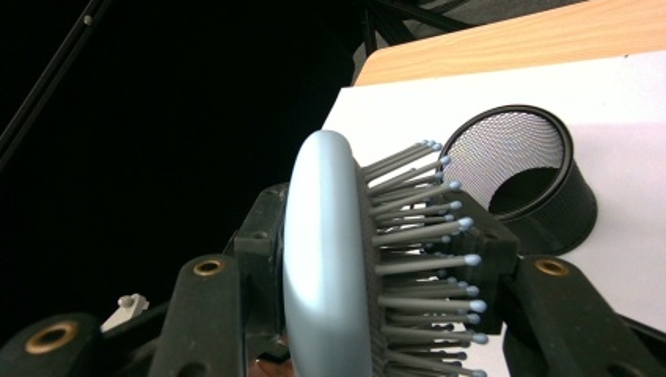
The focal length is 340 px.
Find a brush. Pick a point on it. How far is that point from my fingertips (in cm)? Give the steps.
Where the fingertips would meet: at (359, 207), depth ≈ 11.2 cm
Brush: at (382, 308), depth ≈ 7.4 cm
Ahead = object depth − fingertip depth = 7.4 − 11.2 = -3.8 cm
Right of the fingertips ≈ 0.2 cm
Down from the fingertips ≈ 2.0 cm
Total distance = √(ahead² + right² + down²) = √((-3.8)² + 0.2² + 2.0²) = 4.3 cm
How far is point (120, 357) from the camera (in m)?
0.06
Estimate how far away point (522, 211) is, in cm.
20.8
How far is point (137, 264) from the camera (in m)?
1.03
